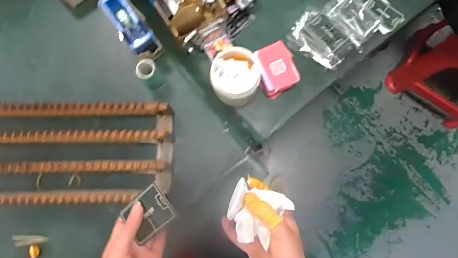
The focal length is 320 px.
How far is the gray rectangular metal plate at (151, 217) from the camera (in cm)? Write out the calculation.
Edges: (135, 240), (173, 208)
Actual size ≈ 6.3 cm
Size in pixels = √((173 - 135)² + (240 - 208)²) = 50 px
Distance from the camera = focal length × actual size / size in pixels = 320 × 6.3 / 50 = 40.3 cm
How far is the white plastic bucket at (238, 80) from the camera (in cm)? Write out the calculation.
Edges: (235, 46), (235, 106)
Actual size ≈ 12.1 cm
Size in pixels = 106 - 46 = 60 px
Distance from the camera = focal length × actual size / size in pixels = 320 × 12.1 / 60 = 64.5 cm
